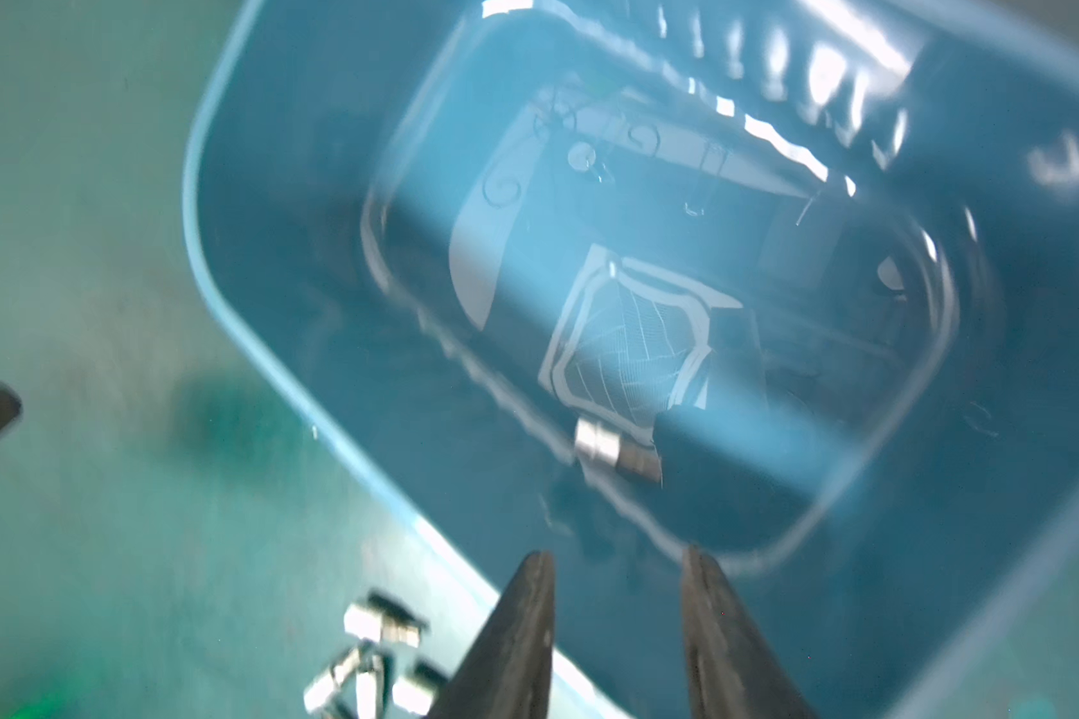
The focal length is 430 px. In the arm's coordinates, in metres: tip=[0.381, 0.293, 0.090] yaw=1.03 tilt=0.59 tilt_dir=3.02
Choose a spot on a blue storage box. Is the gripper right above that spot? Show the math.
Blue storage box: at (759, 213)
Spot straight below the gripper: (653, 493)
Error right in the image: about 0.040 m
Error up in the image: about 0.097 m
Image right, in the arm's axes = (cos(yaw), sin(yaw)) = (cos(1.03), sin(1.03)) = (0.515, 0.857)
Image up, in the arm's axes = (-sin(yaw), cos(yaw)) = (-0.857, 0.515)
Move = error right * image right + error up * image up = 0.040 * (0.515, 0.857) + 0.097 * (-0.857, 0.515) = (-0.063, 0.084) m
Goal = tip + move = (0.381, 0.293) + (-0.063, 0.084) = (0.318, 0.377) m
Length of the move = sqrt((-0.063)^2 + 0.084^2) = 0.105 m
Lined up (within 0.02 m)? 0.105 >= 0.02, so no
